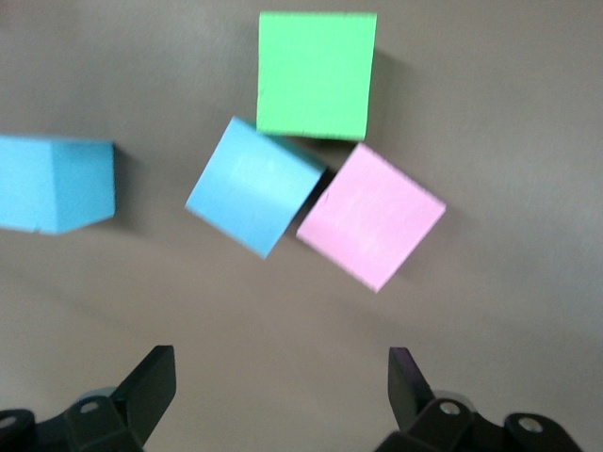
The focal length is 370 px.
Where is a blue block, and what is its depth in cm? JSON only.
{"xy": [256, 183], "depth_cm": 21.2}
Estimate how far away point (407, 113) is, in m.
0.246
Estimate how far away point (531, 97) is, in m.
0.234
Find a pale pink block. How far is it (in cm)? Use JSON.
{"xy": [373, 214], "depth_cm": 20.8}
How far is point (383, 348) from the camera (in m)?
0.294
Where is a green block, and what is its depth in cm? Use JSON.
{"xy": [315, 54], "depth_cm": 18.8}
